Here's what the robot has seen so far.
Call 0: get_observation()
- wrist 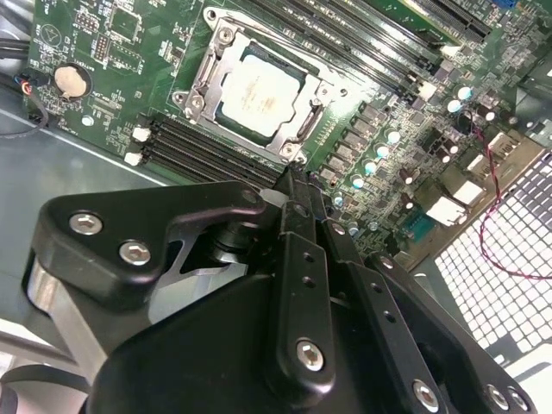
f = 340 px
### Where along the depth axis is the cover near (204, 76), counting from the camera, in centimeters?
21.5

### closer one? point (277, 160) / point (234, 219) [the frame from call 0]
point (234, 219)

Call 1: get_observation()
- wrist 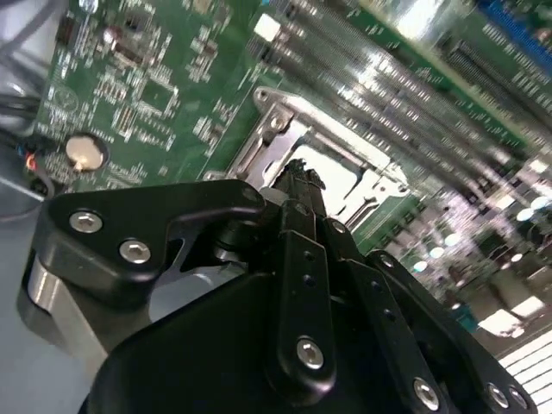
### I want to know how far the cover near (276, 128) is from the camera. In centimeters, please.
17.4

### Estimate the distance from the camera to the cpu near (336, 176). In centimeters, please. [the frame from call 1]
18.5

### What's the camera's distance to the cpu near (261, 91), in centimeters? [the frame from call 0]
21.7

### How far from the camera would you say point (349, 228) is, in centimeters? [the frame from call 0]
27.3

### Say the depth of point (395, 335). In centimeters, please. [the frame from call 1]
7.7

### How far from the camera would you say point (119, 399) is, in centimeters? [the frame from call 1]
4.9

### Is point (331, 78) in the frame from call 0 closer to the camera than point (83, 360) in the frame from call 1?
No.

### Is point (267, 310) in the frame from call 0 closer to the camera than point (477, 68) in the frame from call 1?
Yes.

